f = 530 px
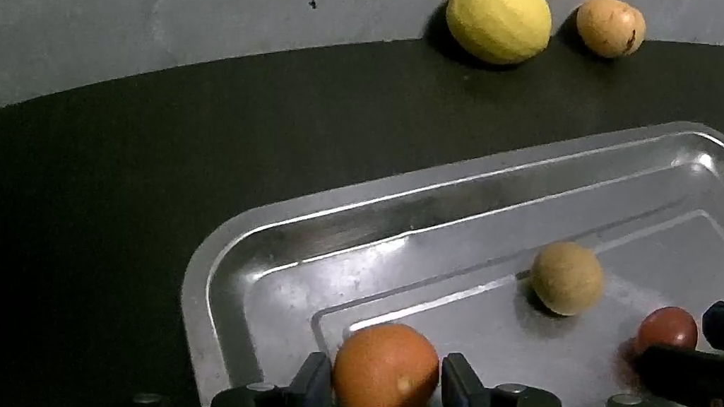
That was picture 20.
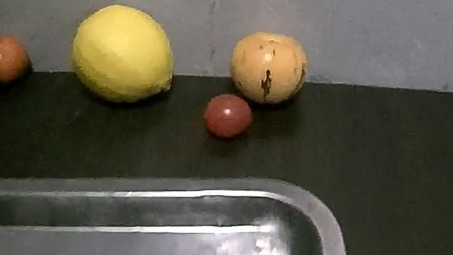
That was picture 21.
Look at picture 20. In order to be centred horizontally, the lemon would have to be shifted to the left.
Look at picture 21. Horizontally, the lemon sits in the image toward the left.
